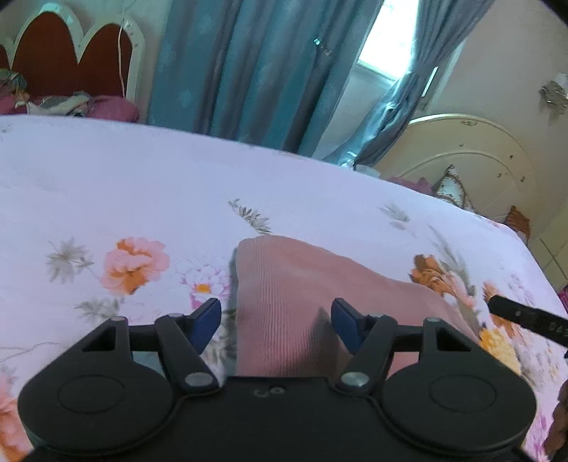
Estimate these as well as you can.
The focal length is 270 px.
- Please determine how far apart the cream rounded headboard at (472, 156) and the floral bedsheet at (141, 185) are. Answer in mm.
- Somewhere around 1621 millimeters.
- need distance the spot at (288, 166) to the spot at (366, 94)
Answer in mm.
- roughly 1010 millimeters
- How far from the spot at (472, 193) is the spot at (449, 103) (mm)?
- Close to 586 millimeters.
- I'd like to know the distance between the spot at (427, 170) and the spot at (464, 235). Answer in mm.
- Best guess: 1027 millimeters.
